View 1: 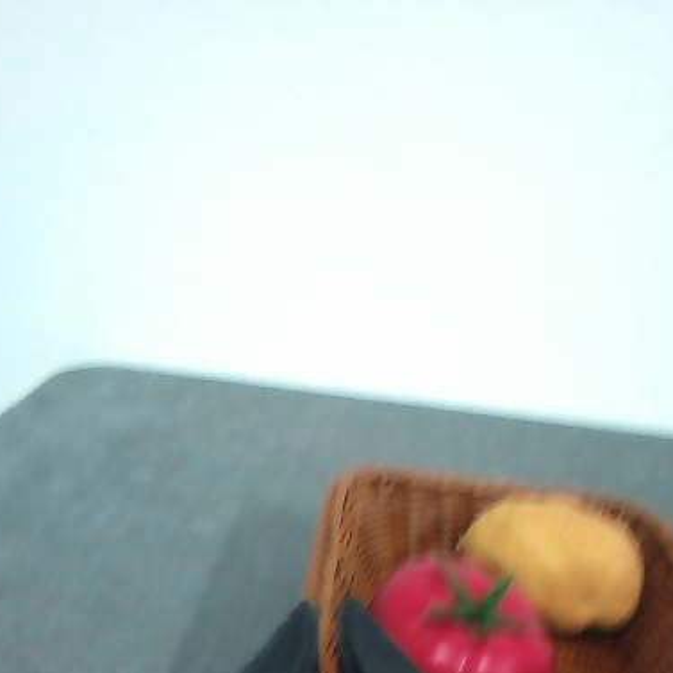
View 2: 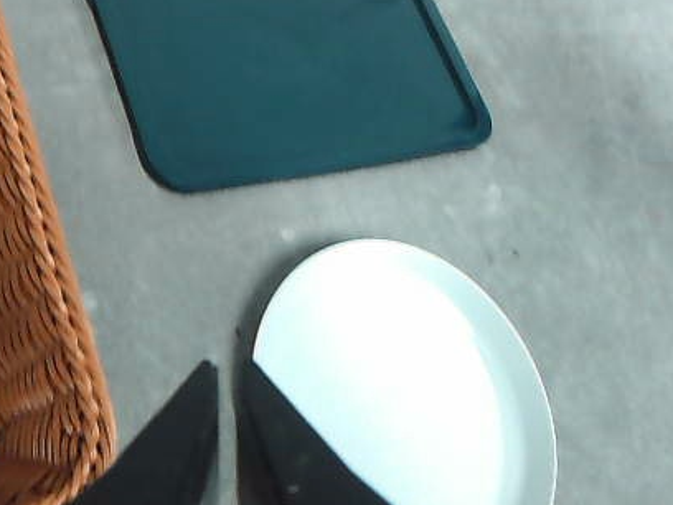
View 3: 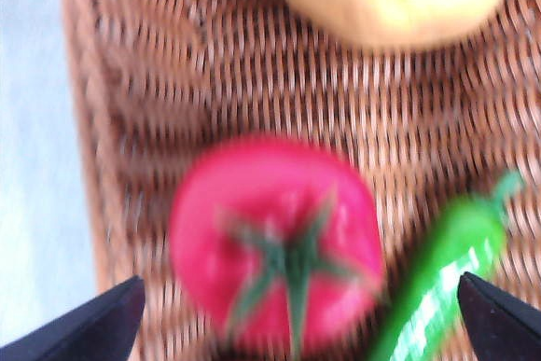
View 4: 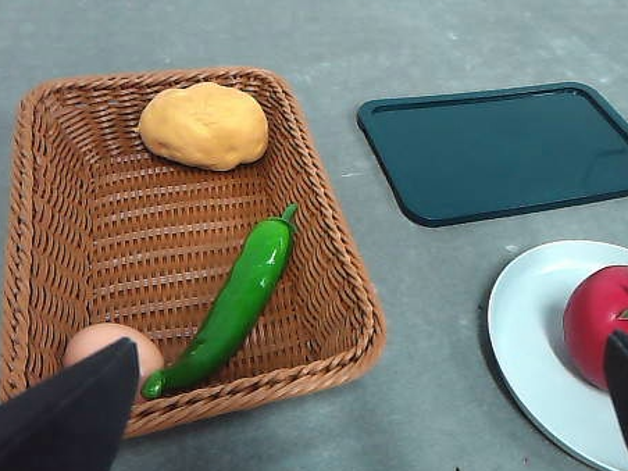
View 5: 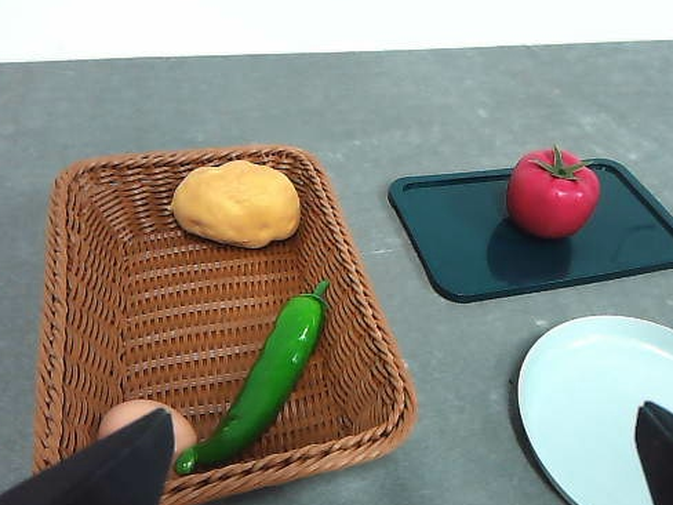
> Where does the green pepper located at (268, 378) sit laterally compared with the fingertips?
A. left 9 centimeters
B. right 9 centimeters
A
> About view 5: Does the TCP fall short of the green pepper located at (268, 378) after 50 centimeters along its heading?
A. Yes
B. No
B
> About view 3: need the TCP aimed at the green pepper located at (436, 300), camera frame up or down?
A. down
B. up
A
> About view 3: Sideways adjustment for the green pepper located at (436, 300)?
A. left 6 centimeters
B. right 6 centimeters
B
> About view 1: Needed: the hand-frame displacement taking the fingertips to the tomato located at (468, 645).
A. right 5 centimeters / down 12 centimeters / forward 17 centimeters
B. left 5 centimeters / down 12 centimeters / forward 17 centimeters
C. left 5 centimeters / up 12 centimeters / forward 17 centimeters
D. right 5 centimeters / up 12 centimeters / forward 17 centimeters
A
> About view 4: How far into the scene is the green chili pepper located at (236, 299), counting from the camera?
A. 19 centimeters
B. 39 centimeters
B
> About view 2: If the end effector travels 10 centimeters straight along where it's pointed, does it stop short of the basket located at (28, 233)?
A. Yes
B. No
A
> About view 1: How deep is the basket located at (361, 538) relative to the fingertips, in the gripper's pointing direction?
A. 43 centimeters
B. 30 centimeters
B
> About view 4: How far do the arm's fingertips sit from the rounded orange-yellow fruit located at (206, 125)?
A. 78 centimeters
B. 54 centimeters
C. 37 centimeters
C
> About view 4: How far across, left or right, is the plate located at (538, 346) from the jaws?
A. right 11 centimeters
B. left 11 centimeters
A
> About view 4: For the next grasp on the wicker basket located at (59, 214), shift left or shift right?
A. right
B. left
B
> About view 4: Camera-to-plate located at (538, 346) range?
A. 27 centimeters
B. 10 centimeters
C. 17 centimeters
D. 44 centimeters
D
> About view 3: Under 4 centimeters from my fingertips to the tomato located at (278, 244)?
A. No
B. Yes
B
